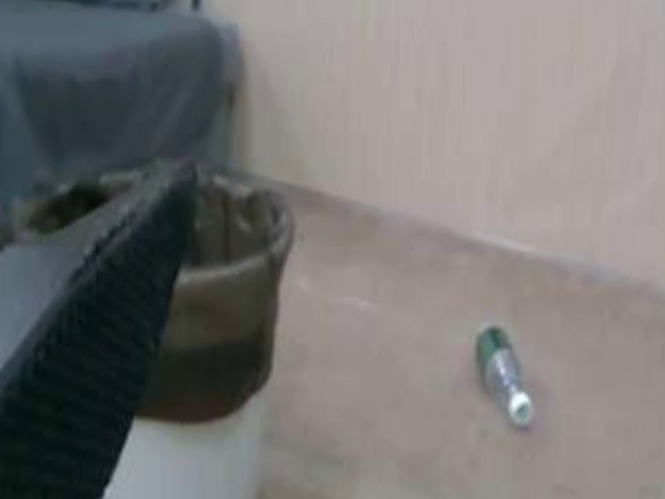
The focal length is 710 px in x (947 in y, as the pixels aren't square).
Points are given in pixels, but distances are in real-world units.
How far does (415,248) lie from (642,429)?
2.143ft

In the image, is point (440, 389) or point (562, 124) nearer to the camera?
point (440, 389)

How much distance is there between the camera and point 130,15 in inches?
64.71

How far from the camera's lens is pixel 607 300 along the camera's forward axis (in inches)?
56.24

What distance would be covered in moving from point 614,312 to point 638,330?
0.256 feet

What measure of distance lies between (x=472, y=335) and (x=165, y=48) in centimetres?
79.0

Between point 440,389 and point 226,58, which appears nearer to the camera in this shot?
point 440,389

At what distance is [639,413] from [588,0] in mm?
733

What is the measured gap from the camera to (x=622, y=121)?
1.494 metres

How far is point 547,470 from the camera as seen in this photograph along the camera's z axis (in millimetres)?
923

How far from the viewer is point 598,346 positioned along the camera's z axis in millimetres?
1241

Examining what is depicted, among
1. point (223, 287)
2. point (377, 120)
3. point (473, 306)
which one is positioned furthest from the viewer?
point (377, 120)

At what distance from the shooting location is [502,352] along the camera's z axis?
1.092 m

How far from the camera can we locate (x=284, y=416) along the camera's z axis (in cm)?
99.2

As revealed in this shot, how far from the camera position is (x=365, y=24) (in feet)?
5.570

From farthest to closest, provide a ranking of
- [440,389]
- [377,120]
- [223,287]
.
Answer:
[377,120], [440,389], [223,287]

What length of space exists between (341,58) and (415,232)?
374mm

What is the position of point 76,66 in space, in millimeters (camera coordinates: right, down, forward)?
(-435, -242, 1298)

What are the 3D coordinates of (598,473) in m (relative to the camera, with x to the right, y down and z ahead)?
(0.357, 0.226, 0.923)

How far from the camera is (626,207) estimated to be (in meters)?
1.538

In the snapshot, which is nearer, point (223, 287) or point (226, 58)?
point (223, 287)

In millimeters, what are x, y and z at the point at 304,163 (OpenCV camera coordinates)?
(-63, -168, 1850)

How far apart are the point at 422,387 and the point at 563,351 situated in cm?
30.6
